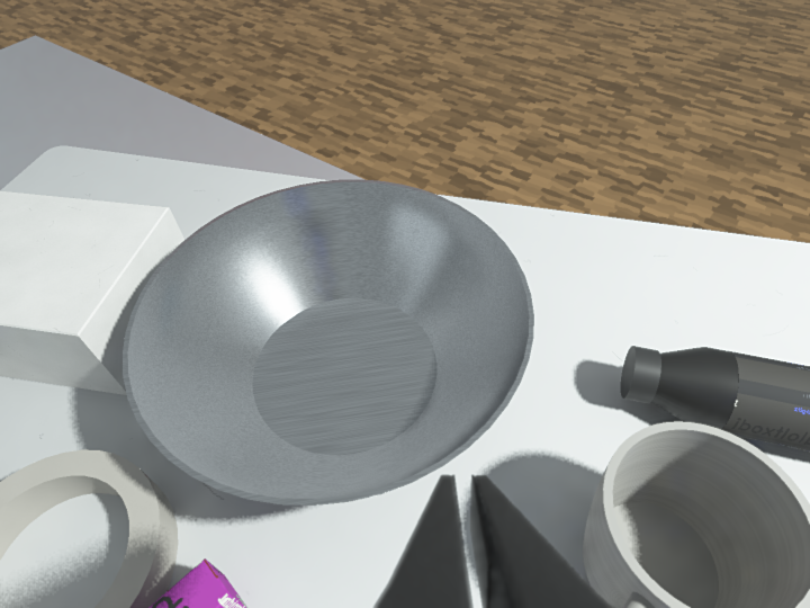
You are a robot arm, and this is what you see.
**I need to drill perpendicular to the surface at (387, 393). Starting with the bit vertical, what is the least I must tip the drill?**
0 degrees

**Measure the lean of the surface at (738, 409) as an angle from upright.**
34 degrees

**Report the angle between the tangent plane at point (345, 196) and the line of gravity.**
25 degrees

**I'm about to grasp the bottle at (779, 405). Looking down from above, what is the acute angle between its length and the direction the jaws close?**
15 degrees

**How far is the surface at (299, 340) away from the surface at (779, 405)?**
26.6 cm

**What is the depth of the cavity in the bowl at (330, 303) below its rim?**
6.2 cm

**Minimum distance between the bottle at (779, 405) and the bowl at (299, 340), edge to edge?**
6.4 cm

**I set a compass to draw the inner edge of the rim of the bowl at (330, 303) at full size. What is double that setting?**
20.6 cm

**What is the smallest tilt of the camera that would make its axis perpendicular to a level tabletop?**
40 degrees

